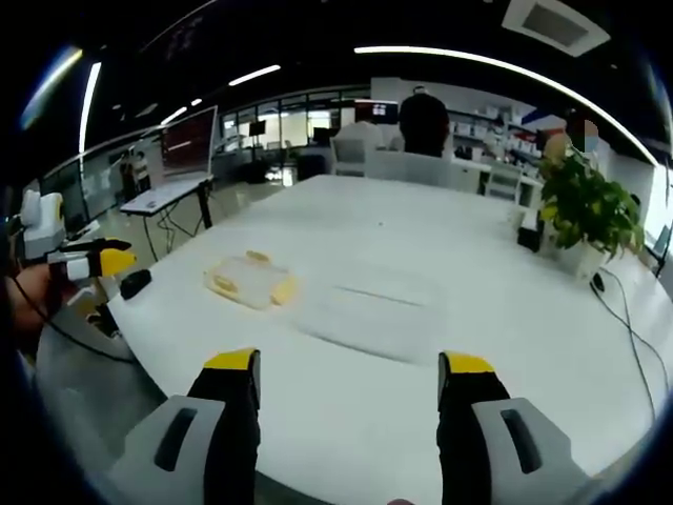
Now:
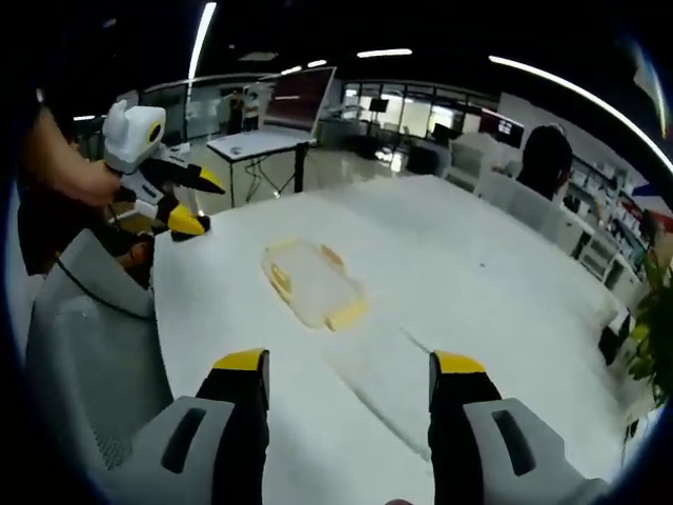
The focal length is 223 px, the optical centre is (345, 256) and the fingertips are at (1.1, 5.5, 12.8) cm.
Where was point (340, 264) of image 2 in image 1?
[266, 260]
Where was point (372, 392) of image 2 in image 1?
[334, 333]
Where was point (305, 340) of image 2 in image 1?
[261, 319]
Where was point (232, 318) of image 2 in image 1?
[199, 329]
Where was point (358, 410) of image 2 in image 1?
[326, 348]
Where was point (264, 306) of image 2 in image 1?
[220, 310]
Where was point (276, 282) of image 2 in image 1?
[221, 290]
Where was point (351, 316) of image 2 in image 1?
[290, 291]
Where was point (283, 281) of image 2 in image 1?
[227, 286]
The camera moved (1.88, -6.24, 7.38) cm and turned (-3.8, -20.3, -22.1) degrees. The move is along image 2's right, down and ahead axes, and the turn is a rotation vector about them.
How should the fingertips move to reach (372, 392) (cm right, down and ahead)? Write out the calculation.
Match in image 1: (334, 333)
Lens distortion: too large to triangulate
Depth ≈ 21.2 cm
Right of the camera ≈ 3.0 cm
Down from the camera ≈ 15.1 cm
Offset = (right, down, depth) - fingertips = (3.0, 15.1, 21.2) - (1.1, 5.5, 12.8) = (1.9, 9.6, 8.4) cm
Is that point where the fingertips would close? no
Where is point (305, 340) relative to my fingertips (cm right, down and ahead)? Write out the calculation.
Match in image 1: (261, 319)
Lens distortion: small
Corrected for the turn = (261, 319) rotated by (3.8, 20.3, 22.1) degrees = (329, 281)
Shift in y = 281 - 340 = -59 px
Pixels from centre = 281 - 256 = 25 px
Depth = (focal length · move down - pixels from centre · move ahead) / shift = (223 · (-6.24) - 25 · 7.38) / (-59) = (-1391.52 - 184.5) / (-59) = -1576.02 / (-59) = 26.7 cm
Right of the camera ≈ -5.1 cm
Down from the camera ≈ 10.6 cm
Offset = (right, down, depth) - fingertips = (-5.1, 10.6, 26.7) - (1.1, 5.5, 12.8) = (-6.2, 5.1, 13.9) cm
Is that point where the fingertips would close? no
